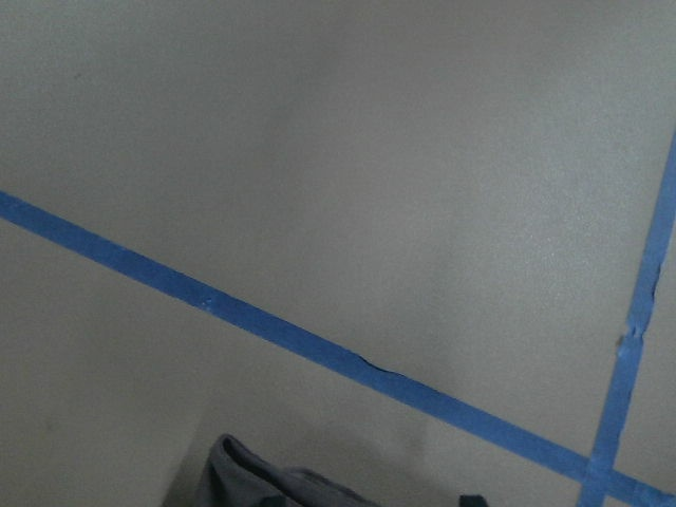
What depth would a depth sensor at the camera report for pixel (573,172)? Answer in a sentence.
Its depth is about 22.2 cm.
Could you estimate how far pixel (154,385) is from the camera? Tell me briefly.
Somewhere near 18.9 cm.
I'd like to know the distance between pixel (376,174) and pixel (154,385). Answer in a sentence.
My estimate is 12.5 cm.
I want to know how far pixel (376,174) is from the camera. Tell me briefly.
Looks like 21.6 cm.
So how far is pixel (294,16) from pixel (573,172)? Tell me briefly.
About 14.9 cm apart.
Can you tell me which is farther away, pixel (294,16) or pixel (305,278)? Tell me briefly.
Probably pixel (294,16).
